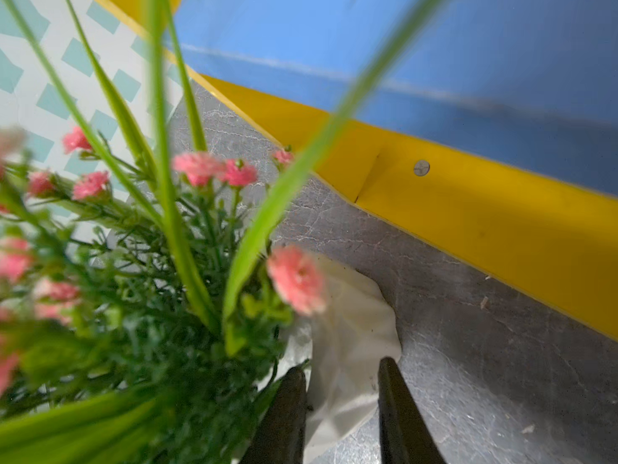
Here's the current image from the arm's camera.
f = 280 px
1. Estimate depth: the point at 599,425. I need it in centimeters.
10.7 cm
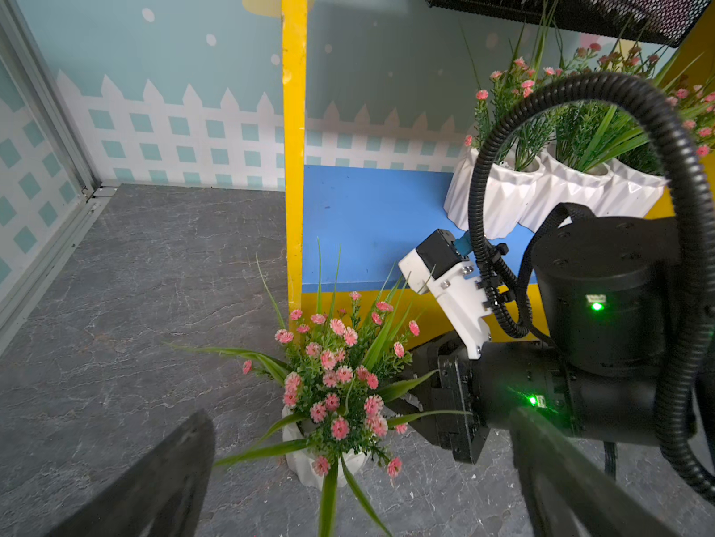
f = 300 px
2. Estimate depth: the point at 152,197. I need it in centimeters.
53.3 cm
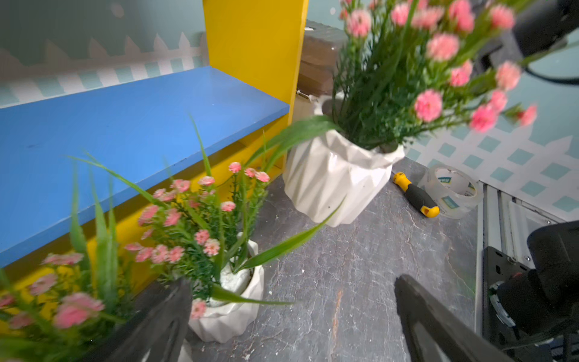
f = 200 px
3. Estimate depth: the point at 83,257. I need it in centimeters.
12.8 cm
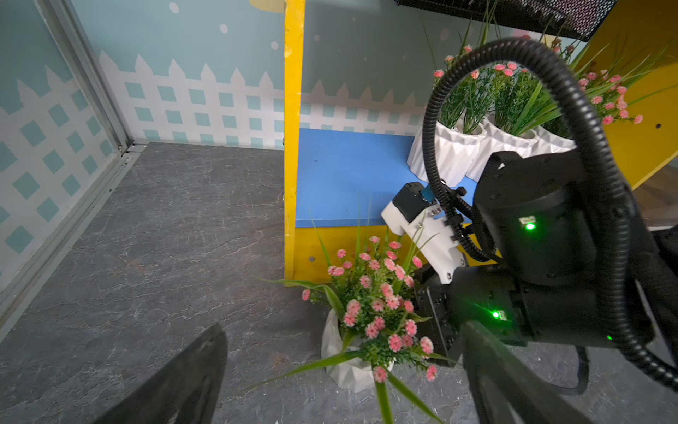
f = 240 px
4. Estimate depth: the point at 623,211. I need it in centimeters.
9.2 cm
